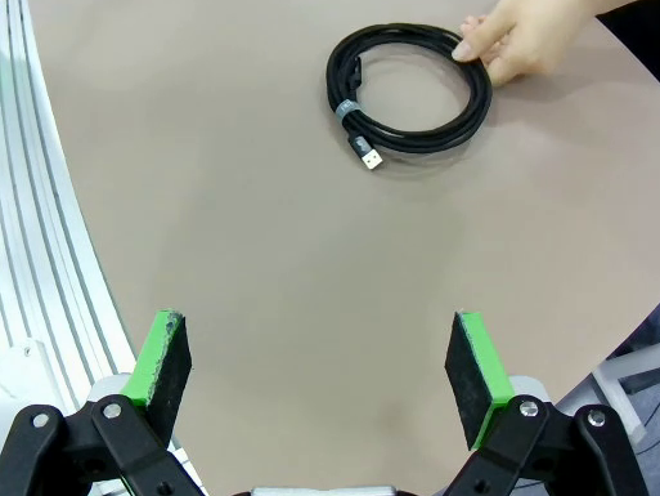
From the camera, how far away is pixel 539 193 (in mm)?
366

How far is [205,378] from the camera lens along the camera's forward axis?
31.2 centimetres

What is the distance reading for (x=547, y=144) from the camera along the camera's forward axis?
383 millimetres

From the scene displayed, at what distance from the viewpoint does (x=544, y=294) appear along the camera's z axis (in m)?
0.34

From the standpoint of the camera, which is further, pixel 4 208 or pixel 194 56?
pixel 4 208

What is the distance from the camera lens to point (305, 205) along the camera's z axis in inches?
14.14

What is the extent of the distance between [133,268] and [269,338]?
12.2cm

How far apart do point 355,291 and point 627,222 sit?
255mm

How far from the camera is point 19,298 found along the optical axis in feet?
1.56

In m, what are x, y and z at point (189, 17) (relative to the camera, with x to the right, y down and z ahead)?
(-0.147, -0.247, 0.439)

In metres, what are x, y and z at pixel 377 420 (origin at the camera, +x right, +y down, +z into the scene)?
(0.034, 0.118, 0.304)

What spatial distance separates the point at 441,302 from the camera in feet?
1.09

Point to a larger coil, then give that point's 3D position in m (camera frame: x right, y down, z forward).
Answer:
[408,89], at (0.072, -0.143, 0.401)

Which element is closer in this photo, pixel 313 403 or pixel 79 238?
pixel 313 403

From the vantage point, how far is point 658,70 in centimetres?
51.8

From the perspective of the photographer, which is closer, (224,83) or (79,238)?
(224,83)

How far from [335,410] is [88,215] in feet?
0.84

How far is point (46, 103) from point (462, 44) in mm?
577
